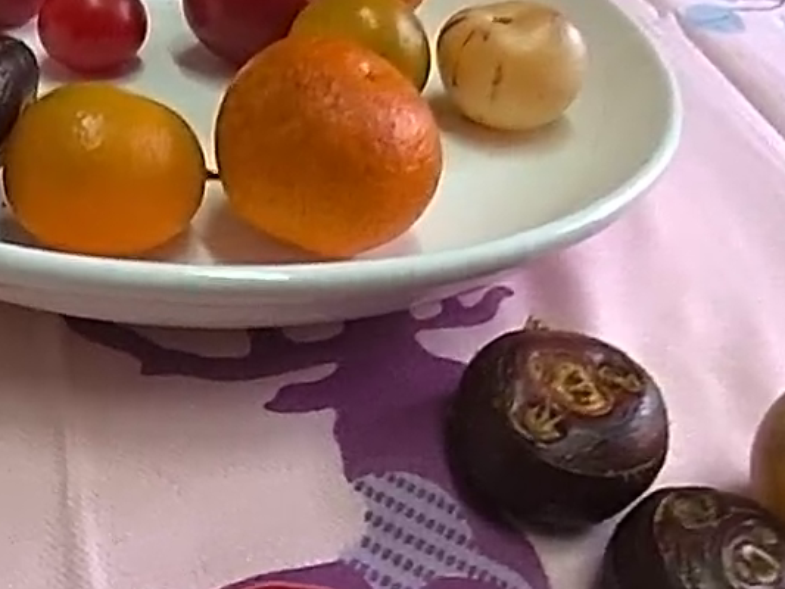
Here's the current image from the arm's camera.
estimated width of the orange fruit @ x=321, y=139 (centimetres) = 4.5
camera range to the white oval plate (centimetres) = 21.3
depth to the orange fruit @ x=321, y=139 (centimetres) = 16.5
